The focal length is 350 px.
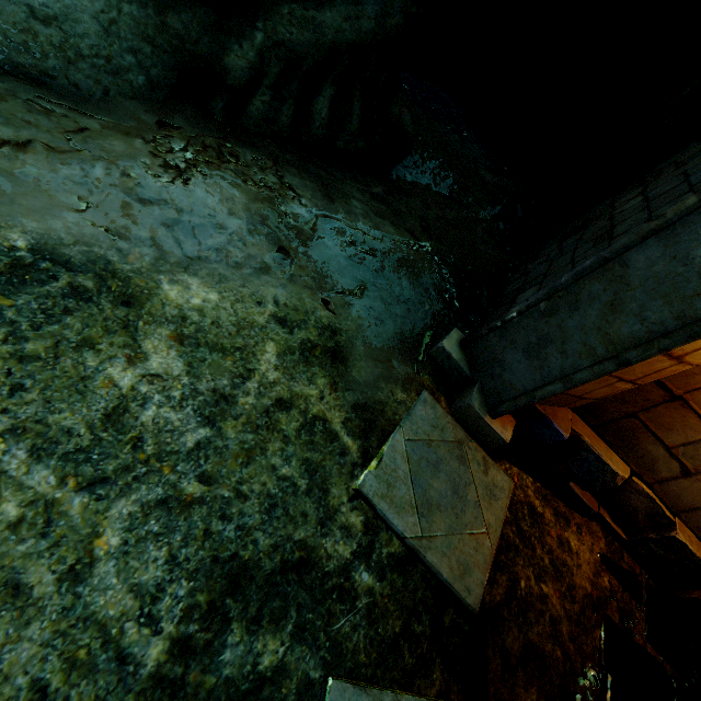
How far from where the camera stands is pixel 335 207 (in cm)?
362

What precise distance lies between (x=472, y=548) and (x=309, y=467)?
1.31 m

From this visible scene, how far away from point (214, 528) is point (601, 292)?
9.24ft

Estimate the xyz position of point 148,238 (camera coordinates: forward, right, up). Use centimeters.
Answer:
(235, -136, 75)

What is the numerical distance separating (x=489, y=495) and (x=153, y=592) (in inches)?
90.4

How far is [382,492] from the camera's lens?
2303 mm

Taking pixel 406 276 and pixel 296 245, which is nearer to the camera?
pixel 296 245

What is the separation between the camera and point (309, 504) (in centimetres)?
206

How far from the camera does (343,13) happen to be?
10.9 feet

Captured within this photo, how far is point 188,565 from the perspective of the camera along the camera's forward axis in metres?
1.66

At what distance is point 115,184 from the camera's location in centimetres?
238

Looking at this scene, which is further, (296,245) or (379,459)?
(296,245)

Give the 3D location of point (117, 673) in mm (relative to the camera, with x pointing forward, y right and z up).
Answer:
(1408, -935, -1296)

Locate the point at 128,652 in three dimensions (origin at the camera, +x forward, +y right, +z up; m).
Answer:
(1.45, -0.92, -1.25)

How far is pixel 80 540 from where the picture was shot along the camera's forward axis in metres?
1.52

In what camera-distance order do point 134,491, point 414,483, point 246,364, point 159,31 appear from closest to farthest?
point 134,491 < point 246,364 < point 414,483 < point 159,31

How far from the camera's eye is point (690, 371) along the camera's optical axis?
8.34 ft

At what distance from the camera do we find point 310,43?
3422 millimetres

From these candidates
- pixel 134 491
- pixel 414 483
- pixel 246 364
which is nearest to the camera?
pixel 134 491

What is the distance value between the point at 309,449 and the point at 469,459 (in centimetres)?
139

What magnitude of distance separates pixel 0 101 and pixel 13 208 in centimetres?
95

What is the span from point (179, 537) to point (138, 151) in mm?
2666

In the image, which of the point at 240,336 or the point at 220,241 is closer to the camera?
the point at 240,336
